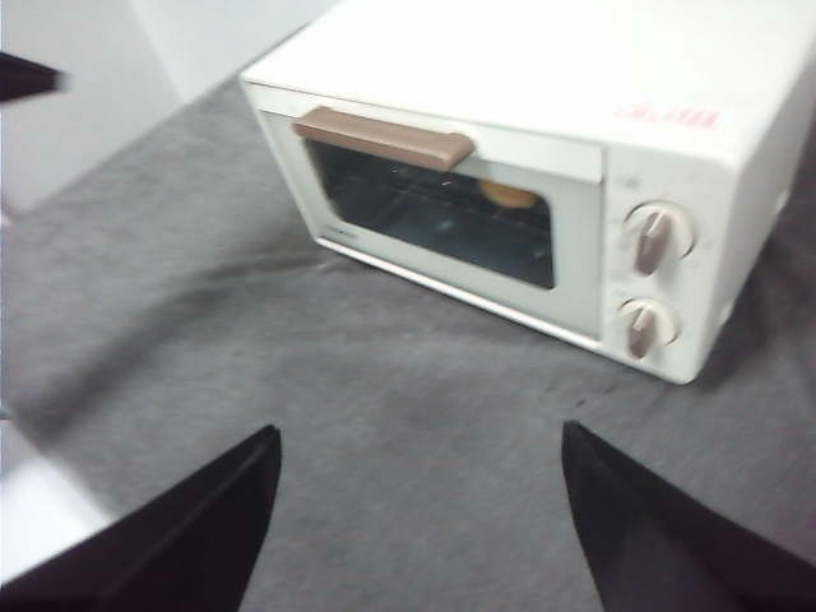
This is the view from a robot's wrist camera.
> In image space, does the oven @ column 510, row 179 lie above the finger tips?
Yes.
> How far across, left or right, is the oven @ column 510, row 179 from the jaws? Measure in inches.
My estimate is 2.2 in to the right.
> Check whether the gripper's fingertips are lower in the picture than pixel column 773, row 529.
No.
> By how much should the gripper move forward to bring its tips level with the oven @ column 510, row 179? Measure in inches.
9.8 in.
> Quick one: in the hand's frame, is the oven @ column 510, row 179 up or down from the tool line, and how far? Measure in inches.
Move 0.7 in up.
